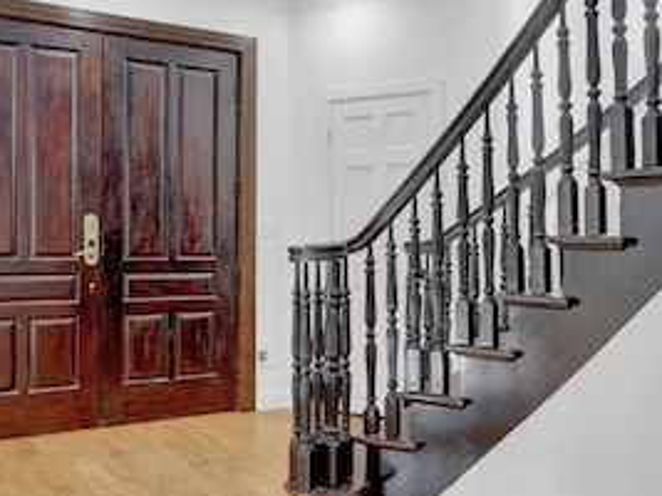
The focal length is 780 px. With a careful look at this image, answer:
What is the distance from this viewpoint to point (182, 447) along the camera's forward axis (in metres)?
3.91

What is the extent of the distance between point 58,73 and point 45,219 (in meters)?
0.76

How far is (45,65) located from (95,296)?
47.8 inches

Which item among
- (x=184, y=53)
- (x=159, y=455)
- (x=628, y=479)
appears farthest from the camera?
(x=184, y=53)

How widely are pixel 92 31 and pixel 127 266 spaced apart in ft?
4.14

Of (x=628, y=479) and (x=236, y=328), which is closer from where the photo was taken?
(x=628, y=479)

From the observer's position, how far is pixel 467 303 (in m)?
2.40

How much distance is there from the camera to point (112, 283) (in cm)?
429

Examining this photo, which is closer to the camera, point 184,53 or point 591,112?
point 591,112

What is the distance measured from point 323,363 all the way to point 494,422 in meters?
0.64

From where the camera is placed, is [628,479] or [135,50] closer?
[628,479]

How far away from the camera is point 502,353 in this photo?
225 centimetres

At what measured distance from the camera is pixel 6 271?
401cm

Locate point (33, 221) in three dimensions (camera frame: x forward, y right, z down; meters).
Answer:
(4.06, -1.49, -0.14)

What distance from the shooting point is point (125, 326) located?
4335 mm

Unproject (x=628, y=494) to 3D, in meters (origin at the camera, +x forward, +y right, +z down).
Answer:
(2.00, 0.78, 0.64)

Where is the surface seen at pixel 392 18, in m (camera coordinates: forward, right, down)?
(4.50, 0.37, -1.34)

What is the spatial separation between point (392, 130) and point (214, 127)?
3.41ft

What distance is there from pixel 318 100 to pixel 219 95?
0.59 meters

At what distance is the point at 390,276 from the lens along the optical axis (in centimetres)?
273

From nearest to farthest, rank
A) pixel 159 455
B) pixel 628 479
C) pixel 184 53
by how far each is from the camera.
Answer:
pixel 628 479 < pixel 159 455 < pixel 184 53

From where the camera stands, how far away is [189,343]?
453cm

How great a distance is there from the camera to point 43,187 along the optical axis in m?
4.08
